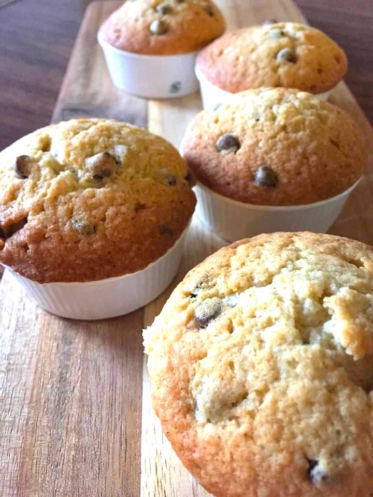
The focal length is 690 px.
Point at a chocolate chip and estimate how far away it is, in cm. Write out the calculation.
Position in the image: (101, 165)
Edges: (88, 171), (116, 159)
Span in pixels = √((116 - 88)² + (171 - 159)²) = 30 px
True span ≈ 1.1 cm
Distance from the camera = focal length × true span / span in pixels = 690 × 1.1 / 30 = 25.3 cm
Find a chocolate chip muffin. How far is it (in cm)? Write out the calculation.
Position in the image: (275, 148)
Edges: (182, 145), (363, 151)
Span in pixels = √((363 - 182)² + (151 - 145)²) = 181 px
True span ≈ 7.0 cm
Distance from the camera = focal length × true span / span in pixels = 690 × 7.0 / 181 = 26.7 cm
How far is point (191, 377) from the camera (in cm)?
20.5
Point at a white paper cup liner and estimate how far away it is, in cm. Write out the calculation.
Position in the image: (264, 216)
Edges: (197, 215), (339, 213)
Span in pixels = √((339 - 197)² + (215 - 213)²) = 142 px
True span ≈ 5.6 cm
Distance from the camera = focal length × true span / span in pixels = 690 × 5.6 / 142 = 27.2 cm
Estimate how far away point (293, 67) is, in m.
0.311
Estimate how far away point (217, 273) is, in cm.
22.4
